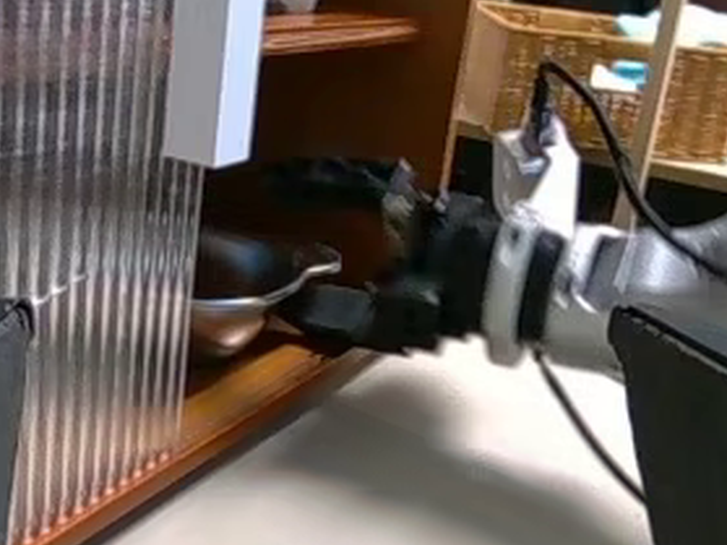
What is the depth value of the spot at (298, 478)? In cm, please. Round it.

39 centimetres or so.

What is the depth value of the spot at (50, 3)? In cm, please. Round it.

27 centimetres or so.

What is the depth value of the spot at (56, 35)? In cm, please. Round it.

28 centimetres or so.

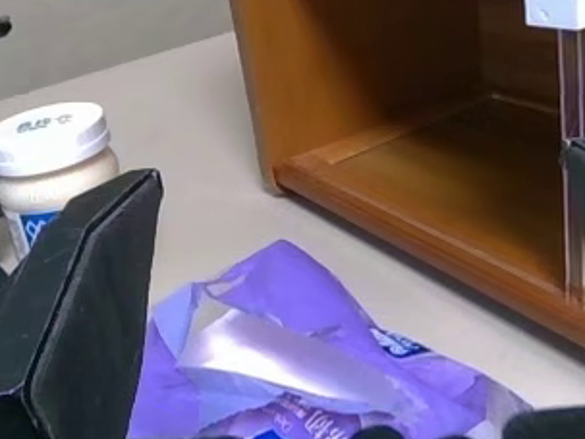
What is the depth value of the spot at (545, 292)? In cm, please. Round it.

29 centimetres or so.

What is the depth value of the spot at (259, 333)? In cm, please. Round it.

21 centimetres or so.

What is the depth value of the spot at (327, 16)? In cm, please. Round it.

42 centimetres or so.

